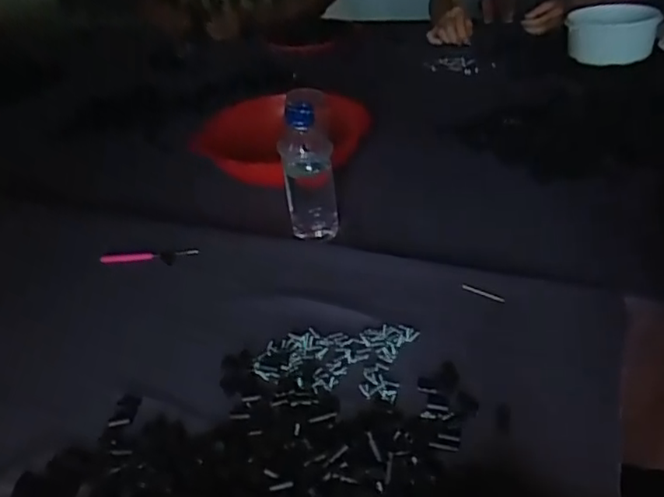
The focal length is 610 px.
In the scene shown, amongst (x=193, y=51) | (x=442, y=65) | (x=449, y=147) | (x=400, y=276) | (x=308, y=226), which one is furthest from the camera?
(x=193, y=51)

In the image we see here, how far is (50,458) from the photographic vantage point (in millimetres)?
501

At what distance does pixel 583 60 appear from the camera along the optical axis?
1.15 m

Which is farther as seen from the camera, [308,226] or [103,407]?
[308,226]

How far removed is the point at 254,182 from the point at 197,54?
0.89 metres

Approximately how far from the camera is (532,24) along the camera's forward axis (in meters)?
1.31

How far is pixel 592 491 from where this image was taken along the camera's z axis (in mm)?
447

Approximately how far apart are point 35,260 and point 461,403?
0.55 m

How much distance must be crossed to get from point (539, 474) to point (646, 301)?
25.0 cm

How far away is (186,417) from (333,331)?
0.16 m

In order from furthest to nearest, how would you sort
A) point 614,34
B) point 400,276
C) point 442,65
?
point 442,65 → point 614,34 → point 400,276

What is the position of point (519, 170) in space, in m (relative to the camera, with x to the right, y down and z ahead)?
(0.267, -0.111, 0.867)

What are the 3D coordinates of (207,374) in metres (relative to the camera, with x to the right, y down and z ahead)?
(-0.115, 0.117, 0.565)

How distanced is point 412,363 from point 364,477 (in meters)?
0.14

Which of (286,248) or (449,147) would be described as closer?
(286,248)

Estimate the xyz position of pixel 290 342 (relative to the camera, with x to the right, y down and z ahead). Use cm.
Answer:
(-4.0, 9.1, 58.9)

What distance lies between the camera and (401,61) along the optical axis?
1.26 m

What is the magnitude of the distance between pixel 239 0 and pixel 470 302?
55.07 inches

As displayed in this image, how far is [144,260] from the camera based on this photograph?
72.8 centimetres

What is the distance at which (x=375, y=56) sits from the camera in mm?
1272

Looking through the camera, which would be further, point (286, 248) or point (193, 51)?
point (193, 51)

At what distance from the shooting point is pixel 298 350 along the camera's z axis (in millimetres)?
581

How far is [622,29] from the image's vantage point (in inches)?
43.55
